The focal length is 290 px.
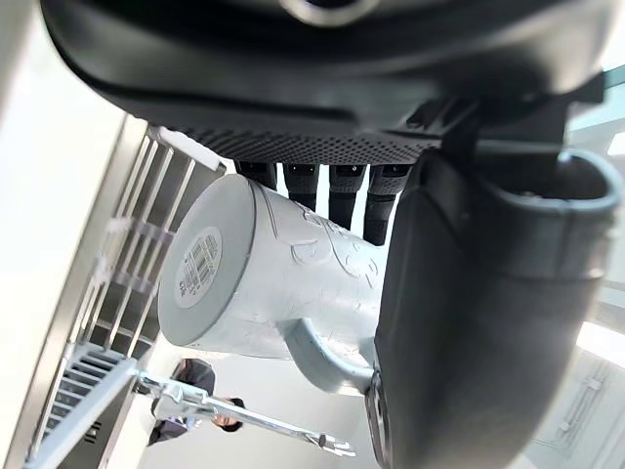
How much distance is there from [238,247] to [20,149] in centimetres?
13.0

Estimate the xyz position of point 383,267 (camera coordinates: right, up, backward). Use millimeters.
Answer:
(26, -9, -131)

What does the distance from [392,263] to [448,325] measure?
0.019 meters

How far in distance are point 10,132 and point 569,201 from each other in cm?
19.7

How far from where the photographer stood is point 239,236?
94 millimetres

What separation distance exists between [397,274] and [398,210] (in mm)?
14

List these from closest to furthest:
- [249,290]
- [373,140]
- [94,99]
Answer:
[373,140]
[249,290]
[94,99]

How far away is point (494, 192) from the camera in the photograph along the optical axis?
0.145ft

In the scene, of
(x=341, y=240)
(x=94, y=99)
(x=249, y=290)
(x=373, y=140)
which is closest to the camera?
(x=373, y=140)

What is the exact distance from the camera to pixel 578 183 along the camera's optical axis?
47 millimetres

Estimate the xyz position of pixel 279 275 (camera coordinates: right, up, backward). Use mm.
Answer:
(-15, -9, -95)

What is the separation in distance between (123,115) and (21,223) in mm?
93

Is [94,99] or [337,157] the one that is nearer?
[337,157]

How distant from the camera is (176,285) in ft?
0.372

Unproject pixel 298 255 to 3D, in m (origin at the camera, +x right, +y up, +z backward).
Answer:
(-0.010, -0.002, -0.100)

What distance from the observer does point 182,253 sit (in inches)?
4.60

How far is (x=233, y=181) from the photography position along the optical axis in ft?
0.356

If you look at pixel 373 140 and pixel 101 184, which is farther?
pixel 101 184

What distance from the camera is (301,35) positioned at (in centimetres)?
4.2

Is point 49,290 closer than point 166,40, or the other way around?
point 166,40

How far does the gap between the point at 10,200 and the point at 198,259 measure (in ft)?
0.379

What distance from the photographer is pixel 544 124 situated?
4.5cm

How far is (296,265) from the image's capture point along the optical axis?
3.91 inches
